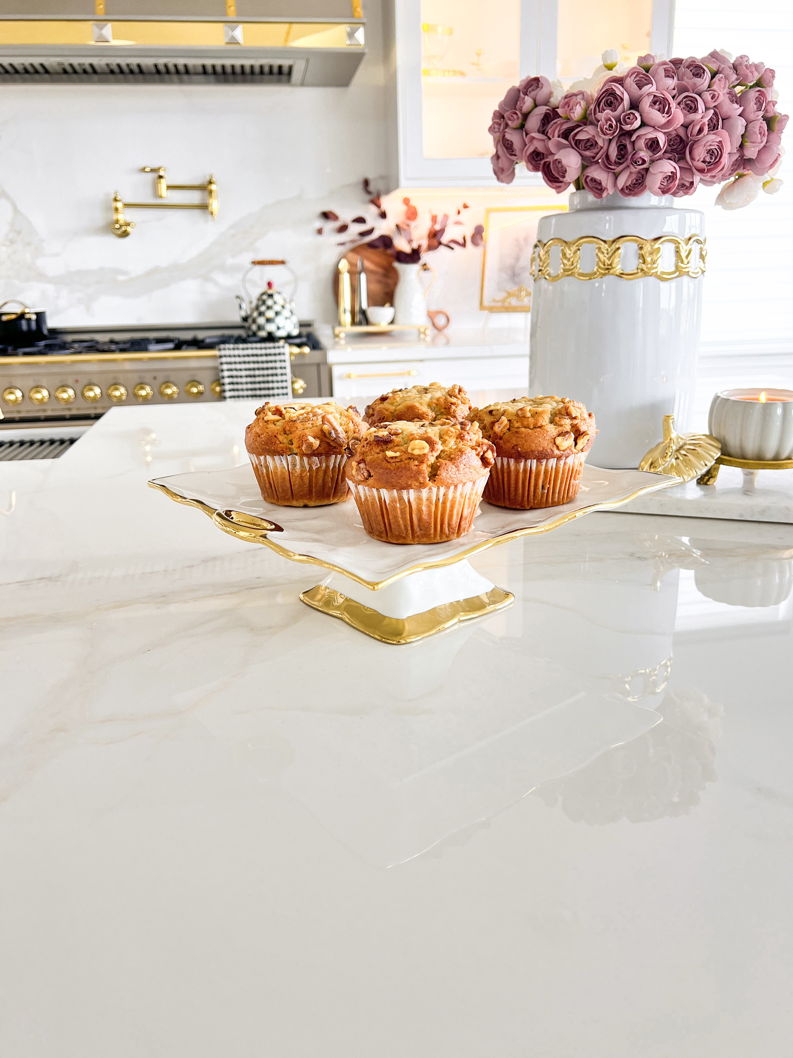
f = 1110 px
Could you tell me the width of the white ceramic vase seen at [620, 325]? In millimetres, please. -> Approx. 143 millimetres
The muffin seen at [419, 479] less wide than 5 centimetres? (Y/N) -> N
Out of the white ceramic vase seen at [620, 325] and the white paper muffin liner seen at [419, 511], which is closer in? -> The white paper muffin liner
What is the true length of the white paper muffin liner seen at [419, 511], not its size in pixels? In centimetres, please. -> Approx. 7.0 centimetres
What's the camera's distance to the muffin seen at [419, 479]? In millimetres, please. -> Approx. 646 millimetres
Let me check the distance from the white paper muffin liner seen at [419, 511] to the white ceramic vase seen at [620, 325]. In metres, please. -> Approx. 0.372 metres
